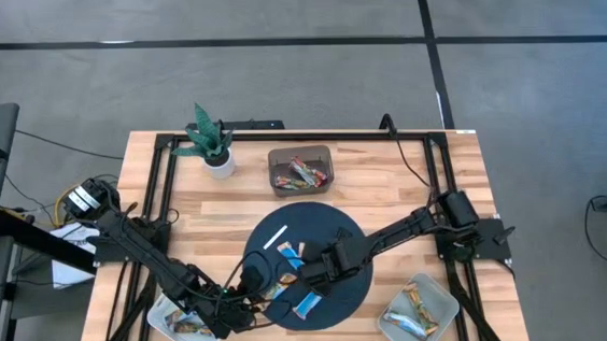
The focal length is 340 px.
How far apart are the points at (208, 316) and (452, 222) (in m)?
0.52
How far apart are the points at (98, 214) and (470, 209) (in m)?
0.76
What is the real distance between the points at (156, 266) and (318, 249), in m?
0.39
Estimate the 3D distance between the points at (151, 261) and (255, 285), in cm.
23.9
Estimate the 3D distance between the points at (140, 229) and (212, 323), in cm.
35.4
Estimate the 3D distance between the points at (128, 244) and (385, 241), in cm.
50.5
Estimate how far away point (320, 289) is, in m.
0.89
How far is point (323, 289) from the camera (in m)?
0.89
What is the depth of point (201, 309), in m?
0.70
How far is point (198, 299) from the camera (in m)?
0.70
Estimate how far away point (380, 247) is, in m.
0.70
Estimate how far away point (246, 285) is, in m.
0.80
